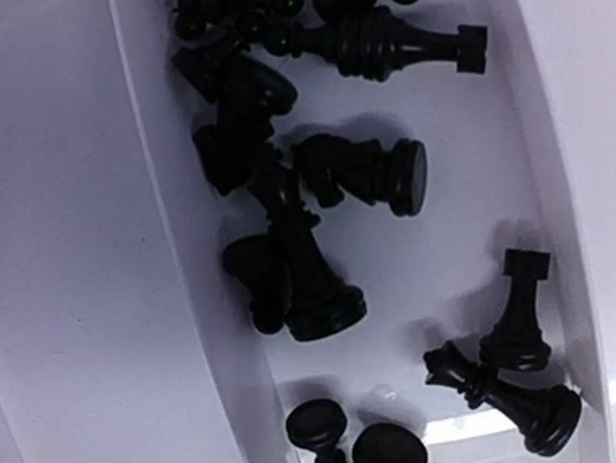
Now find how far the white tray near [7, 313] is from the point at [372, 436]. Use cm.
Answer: Roughly 11.8 centimeters in a straight line.
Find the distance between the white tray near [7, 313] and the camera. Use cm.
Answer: The depth is 16.4 centimeters.
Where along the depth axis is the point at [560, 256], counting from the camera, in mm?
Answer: Somewhere near 129 millimeters.
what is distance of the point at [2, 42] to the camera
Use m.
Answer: I'd estimate 0.150 meters.
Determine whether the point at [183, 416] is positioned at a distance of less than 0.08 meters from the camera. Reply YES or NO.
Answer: NO
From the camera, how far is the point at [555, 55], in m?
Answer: The camera is 0.126 meters from the point at [555, 55].
